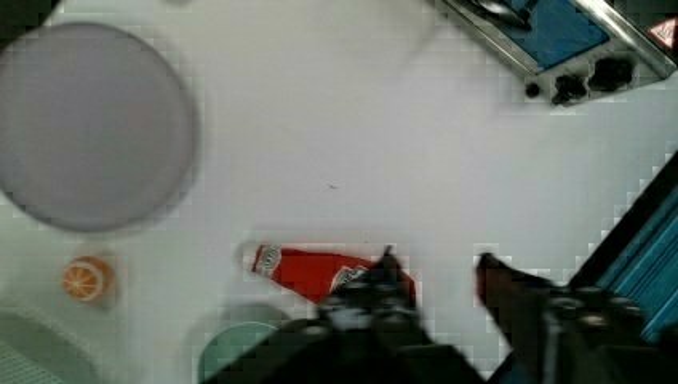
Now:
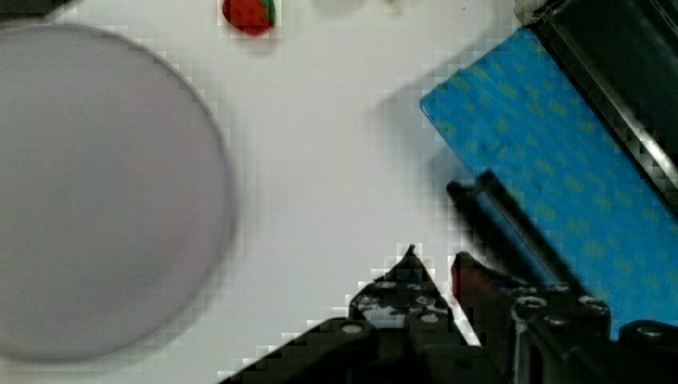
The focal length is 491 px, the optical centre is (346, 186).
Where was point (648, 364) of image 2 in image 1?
on the gripper
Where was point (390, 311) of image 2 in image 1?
on the gripper
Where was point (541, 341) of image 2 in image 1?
on the gripper
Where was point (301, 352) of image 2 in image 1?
on the gripper
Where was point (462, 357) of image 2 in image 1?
on the gripper
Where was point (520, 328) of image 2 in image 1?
on the gripper
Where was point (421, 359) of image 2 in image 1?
on the gripper
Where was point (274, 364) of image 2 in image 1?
on the gripper
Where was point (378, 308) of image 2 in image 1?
on the gripper
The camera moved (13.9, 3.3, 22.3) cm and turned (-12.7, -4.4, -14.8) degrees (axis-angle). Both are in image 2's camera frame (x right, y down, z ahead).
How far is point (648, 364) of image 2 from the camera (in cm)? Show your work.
In image 1: it moves with the camera, so can't triangulate
Depth by eye ~ 8.7 cm
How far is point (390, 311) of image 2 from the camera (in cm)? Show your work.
In image 1: it moves with the camera, so can't triangulate
Depth by eye ~ 11.8 cm
